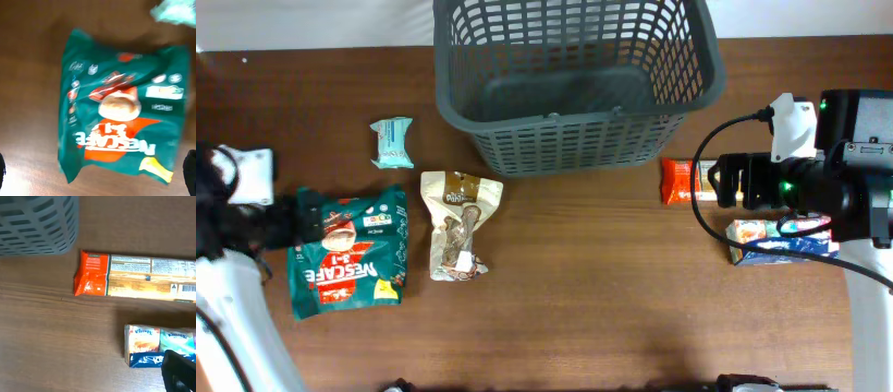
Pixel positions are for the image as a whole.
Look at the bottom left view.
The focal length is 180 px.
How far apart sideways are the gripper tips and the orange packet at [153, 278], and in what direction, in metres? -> Right 0.15 m
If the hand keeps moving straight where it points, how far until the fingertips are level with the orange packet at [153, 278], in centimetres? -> 25 cm
